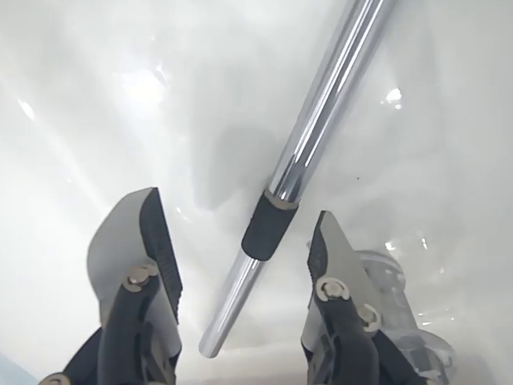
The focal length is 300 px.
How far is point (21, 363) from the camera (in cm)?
28.9
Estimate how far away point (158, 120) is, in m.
0.132
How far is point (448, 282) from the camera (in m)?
0.158
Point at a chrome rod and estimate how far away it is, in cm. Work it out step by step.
Location: (326, 111)
Endpoints: (281, 152), (315, 168)
Apparent size = sqrt((315 - 281)^2 + (168 - 152)^2) = 38 px
Physical size: about 1.6 cm
Distance from the camera = focal length * physical size / apparent size = 300 * 1.6 / 38 = 12.6 cm
